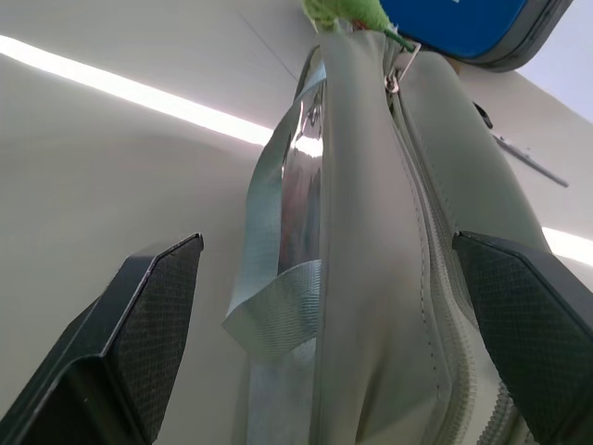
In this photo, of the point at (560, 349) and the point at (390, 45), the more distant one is the point at (390, 45).
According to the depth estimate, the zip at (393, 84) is 16.3 centimetres from the camera.
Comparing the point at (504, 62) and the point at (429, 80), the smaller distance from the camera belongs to the point at (429, 80).
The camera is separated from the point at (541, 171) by 44.1 centimetres.
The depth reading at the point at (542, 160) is 45.7 centimetres.
